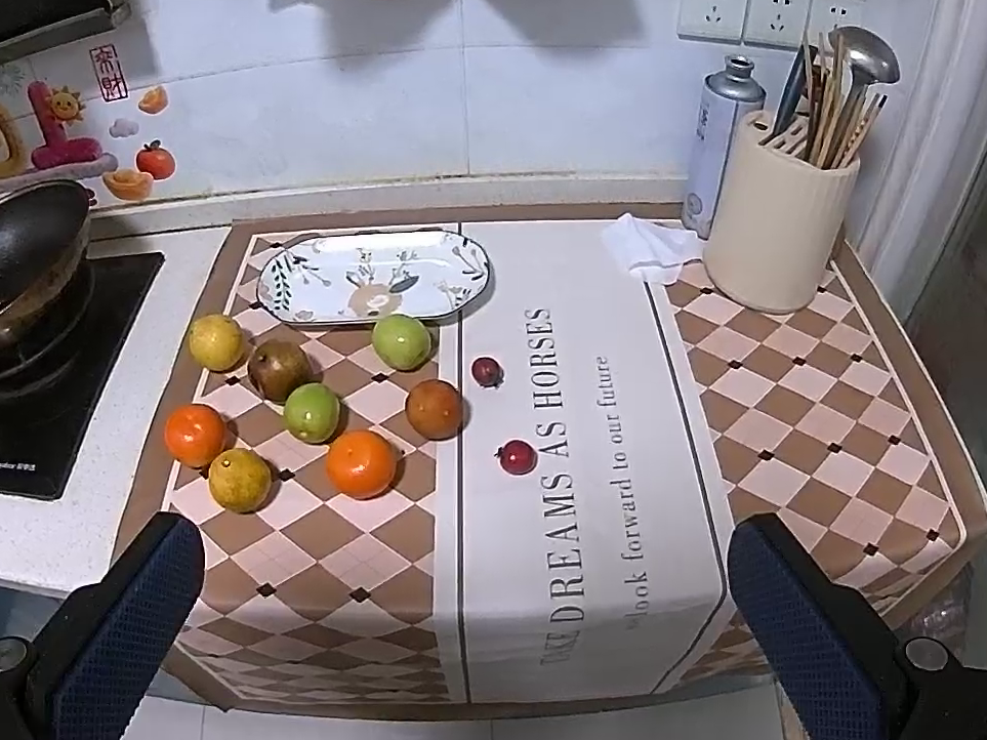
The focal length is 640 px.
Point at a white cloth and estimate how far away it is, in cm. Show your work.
Location: (649, 248)
Edges: (603, 239), (691, 260)
Apparent size = √((691 - 603)² + (260 - 239)²) = 90 px
Real size ≈ 11.7 cm
Depth = focal length × real size / apparent size = 640 × 11.7 / 90 = 83.2 cm
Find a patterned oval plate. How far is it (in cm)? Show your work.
Location: (353, 276)
Edges: (258, 283), (489, 271)
Apparent size = √((489 - 258)² + (283 - 271)²) = 231 px
Real size ≈ 28.0 cm
Depth = focal length × real size / apparent size = 640 × 28.0 / 231 = 77.6 cm
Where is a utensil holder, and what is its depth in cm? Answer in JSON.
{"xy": [779, 211], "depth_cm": 61.6}
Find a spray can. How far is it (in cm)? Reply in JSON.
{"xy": [734, 91], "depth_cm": 66.5}
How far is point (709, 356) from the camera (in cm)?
66.2
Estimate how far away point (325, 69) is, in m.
0.726
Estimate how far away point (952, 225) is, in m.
0.667
